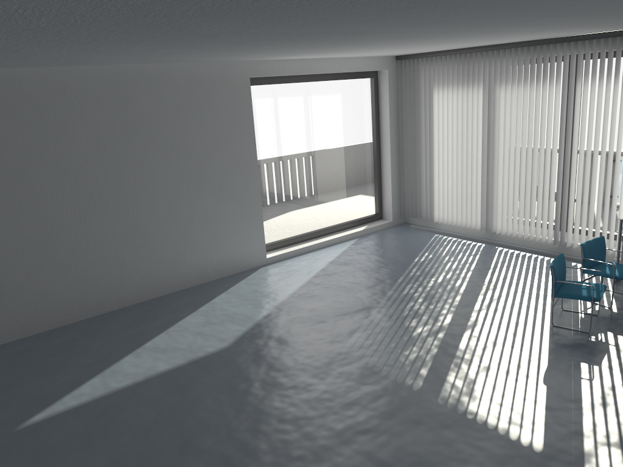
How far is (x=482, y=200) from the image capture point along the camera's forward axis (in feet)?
30.1

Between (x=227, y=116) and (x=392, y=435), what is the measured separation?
208 inches

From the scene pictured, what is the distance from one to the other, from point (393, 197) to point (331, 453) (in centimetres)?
690

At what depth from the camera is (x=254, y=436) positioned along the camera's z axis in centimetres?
449

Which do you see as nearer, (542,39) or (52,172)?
(52,172)

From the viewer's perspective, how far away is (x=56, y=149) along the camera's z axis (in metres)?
6.59

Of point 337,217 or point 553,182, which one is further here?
point 337,217

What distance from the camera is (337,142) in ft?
32.2

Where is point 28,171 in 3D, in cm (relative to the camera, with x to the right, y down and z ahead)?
(-338, -74, 644)

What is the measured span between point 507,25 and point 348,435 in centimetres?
401

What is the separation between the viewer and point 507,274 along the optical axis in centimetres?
769

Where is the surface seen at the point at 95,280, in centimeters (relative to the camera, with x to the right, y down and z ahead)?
(-287, 62, 715)

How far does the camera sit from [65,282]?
691 cm

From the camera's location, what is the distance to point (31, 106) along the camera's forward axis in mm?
6346

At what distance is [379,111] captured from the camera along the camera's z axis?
10.3 metres

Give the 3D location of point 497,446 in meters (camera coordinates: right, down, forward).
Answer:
(1.43, 1.65, 4.17)

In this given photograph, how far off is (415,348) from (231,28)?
3.73 metres

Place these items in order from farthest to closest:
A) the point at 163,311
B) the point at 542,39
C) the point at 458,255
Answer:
the point at 458,255, the point at 542,39, the point at 163,311

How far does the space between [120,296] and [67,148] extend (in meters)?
2.09

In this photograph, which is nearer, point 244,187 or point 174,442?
point 174,442

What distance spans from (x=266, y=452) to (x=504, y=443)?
6.12 ft

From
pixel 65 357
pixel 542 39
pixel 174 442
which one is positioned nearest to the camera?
pixel 174 442

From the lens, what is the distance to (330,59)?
900cm
